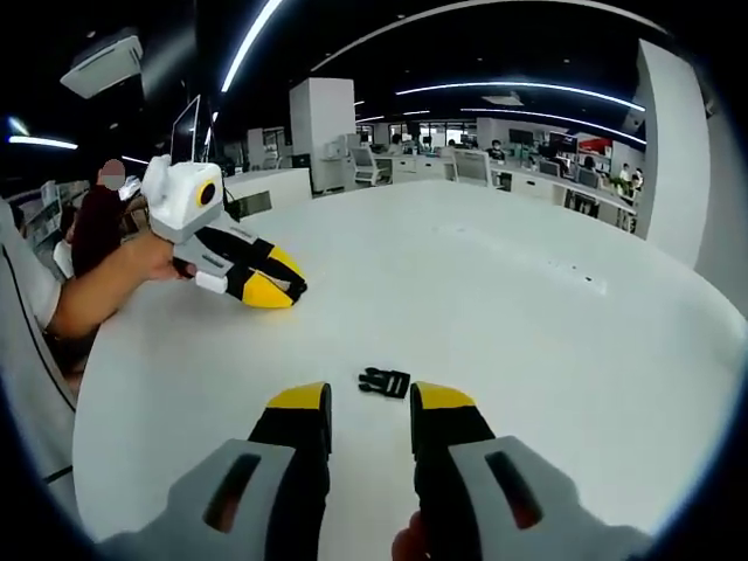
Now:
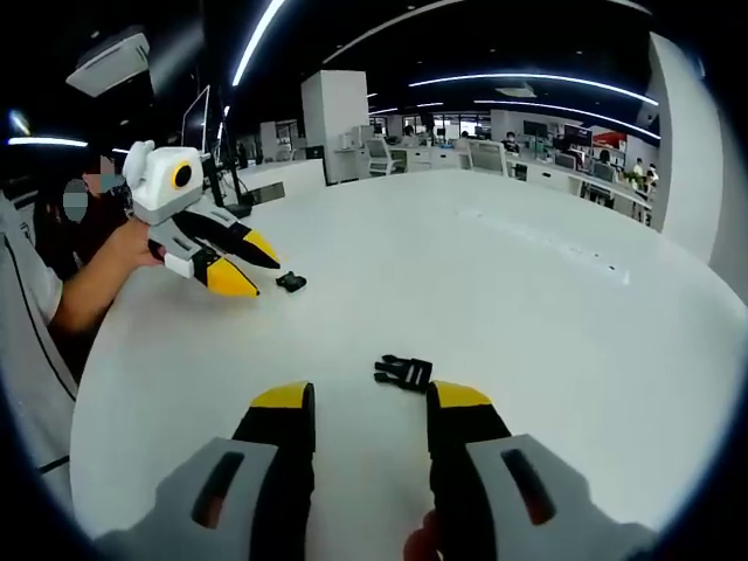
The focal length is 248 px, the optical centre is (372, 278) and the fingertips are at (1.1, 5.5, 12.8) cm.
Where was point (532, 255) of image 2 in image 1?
[511, 270]
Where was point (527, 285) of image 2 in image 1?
[505, 300]
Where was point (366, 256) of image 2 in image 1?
[353, 271]
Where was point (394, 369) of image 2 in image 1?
[376, 381]
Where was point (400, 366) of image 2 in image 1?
[381, 377]
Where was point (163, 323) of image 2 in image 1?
[170, 333]
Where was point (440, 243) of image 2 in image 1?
[422, 259]
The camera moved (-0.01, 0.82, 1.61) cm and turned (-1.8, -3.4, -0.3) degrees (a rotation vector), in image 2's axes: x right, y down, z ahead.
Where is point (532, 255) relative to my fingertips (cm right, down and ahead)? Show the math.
Match in image 1: (511, 270)
Lens distortion: too large to triangulate
Depth ≈ 24.9 cm
Right of the camera ≈ 18.9 cm
Down from the camera ≈ -2.8 cm
Offset = (right, down, depth) - fingertips = (18.9, -2.8, 24.9) - (1.1, 5.5, 12.8) = (17.8, -8.3, 12.1) cm
Would the fingertips close on that exact spot? no
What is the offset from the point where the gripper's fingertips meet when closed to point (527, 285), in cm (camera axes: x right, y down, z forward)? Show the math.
Match in image 1: (505, 300)
Lens distortion: too large to triangulate
Depth ≈ 20.0 cm
Right of the camera ≈ 14.6 cm
Down from the camera ≈ 0.7 cm
Offset = (right, down, depth) - fingertips = (14.6, 0.7, 20.0) - (1.1, 5.5, 12.8) = (13.5, -4.8, 7.2) cm
Would the fingertips close on that exact spot? no
